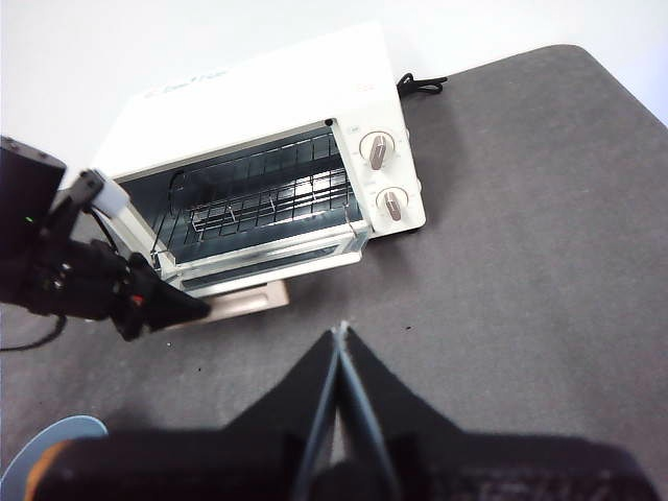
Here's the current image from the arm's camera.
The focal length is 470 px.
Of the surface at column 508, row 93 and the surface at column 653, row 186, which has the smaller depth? The surface at column 653, row 186.
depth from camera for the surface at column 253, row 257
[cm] 59.8 centimetres.
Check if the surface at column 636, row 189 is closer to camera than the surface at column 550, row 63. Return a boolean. True
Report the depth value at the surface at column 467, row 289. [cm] 52.1 centimetres.
